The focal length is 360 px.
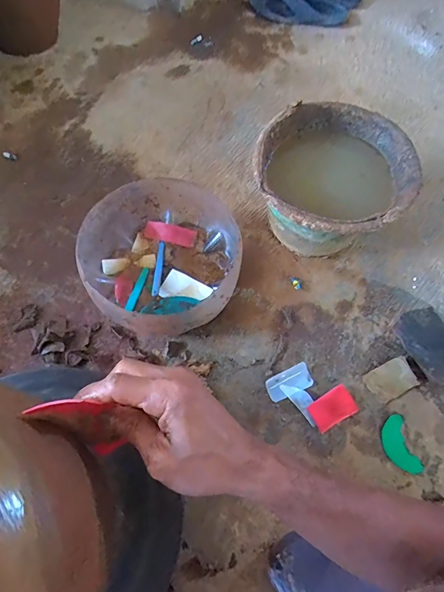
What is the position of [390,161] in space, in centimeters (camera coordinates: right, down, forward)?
(28.4, -22.7, 61.5)

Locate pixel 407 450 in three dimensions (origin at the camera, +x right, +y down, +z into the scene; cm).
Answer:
(28.1, 23.4, 55.4)

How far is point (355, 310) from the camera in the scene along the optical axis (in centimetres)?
64.1

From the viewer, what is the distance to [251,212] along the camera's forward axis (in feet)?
2.391

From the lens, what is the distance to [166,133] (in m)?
0.797

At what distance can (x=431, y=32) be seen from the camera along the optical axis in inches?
42.45

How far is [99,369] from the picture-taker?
57.9cm

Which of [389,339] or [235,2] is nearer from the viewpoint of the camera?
[389,339]

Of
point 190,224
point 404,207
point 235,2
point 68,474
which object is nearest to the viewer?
point 68,474

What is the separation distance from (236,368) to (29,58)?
35.90 inches

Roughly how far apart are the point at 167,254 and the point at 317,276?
27.5cm

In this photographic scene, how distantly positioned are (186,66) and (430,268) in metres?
0.733

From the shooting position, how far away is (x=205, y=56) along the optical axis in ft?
3.025

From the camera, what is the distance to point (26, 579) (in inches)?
7.92

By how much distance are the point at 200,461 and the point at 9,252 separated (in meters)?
0.572

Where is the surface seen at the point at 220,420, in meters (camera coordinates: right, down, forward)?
(-0.001, 0.095, 0.278)

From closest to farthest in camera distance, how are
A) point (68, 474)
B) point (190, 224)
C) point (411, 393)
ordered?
1. point (68, 474)
2. point (411, 393)
3. point (190, 224)

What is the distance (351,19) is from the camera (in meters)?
1.001

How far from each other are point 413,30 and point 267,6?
1.365 ft

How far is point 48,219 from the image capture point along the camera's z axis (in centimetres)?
68.6

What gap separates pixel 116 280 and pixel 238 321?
220 mm

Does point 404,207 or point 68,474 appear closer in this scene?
point 68,474

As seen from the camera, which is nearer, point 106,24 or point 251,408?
point 251,408
